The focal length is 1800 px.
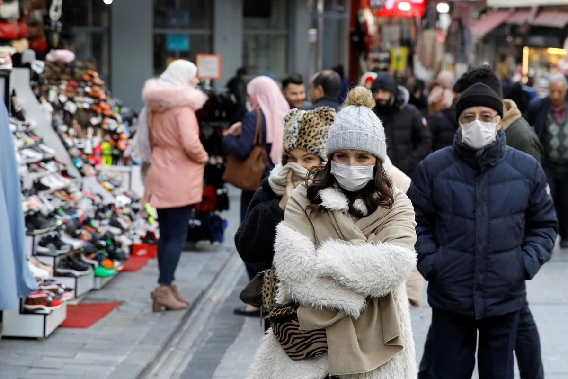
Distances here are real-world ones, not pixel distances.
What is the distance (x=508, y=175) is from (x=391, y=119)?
348 inches

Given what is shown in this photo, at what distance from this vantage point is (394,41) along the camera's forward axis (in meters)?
50.3

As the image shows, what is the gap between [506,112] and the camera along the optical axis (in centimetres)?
1239

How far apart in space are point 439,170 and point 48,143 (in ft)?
28.6

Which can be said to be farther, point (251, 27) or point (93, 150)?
point (251, 27)

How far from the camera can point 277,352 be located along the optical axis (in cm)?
729

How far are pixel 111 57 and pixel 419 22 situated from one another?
1794cm

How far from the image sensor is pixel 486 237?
29.6 feet

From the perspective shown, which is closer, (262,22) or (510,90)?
(510,90)

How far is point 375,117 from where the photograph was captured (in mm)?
7207

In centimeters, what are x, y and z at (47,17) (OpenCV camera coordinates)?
(-283, -205, 2150)

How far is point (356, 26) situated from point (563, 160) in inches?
1136

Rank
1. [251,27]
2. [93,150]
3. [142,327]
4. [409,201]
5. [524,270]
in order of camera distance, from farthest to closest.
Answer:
[251,27], [93,150], [142,327], [524,270], [409,201]

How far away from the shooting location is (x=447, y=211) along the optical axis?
926 centimetres

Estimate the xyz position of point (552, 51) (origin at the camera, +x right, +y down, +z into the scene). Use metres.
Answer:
(8.49, -4.37, 56.97)

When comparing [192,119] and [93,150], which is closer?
[192,119]

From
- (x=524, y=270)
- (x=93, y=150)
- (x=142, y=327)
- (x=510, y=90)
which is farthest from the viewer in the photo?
(x=510, y=90)

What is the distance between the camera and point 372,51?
147ft

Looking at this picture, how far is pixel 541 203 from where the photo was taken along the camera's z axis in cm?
923

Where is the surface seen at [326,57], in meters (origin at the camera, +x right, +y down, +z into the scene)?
(1.17, -3.60, 49.19)

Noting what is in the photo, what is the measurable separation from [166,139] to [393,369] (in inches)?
339

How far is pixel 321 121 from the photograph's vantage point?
8109 millimetres

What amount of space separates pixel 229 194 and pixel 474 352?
21.9 metres
